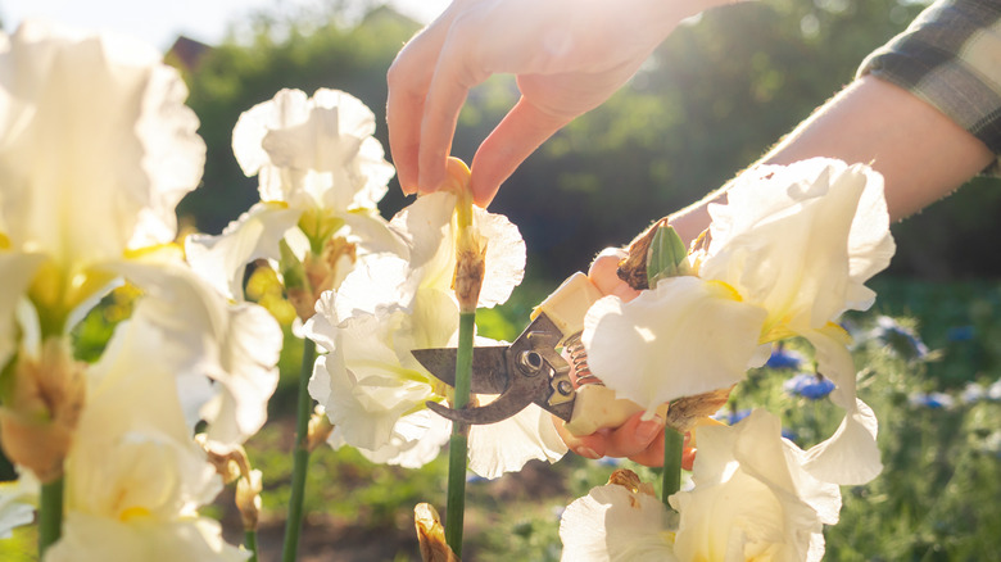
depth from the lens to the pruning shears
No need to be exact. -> About 79 cm.
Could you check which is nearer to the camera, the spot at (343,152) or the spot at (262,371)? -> The spot at (262,371) is closer.
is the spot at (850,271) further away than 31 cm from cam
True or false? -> True.
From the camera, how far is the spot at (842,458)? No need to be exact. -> The depth is 65 cm.
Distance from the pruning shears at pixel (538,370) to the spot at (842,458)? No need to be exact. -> About 21 cm apart.
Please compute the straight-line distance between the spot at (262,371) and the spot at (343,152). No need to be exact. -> That's roughly 22 cm.
